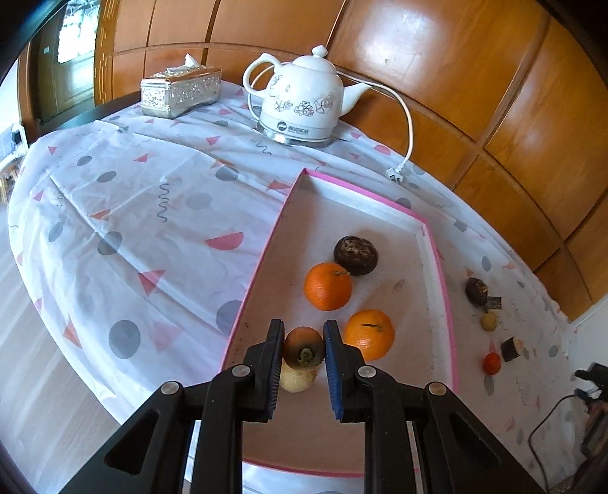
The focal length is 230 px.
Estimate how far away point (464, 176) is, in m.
0.415
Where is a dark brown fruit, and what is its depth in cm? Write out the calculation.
Location: (355, 255)
Edges: (338, 241), (374, 269)
Apparent size = √((374 - 338)² + (269 - 241)²) = 46 px
Real size ≈ 4.5 cm
Depth = focal length · real size / apparent size = 230 · 4.5 / 46 = 22.5 cm
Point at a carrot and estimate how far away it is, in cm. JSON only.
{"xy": [304, 346], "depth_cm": 10.4}
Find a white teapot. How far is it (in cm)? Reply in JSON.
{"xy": [300, 102], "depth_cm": 32.6}
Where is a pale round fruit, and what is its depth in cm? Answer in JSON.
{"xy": [298, 378], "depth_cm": 13.9}
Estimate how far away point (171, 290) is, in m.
0.172
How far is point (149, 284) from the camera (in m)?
0.167
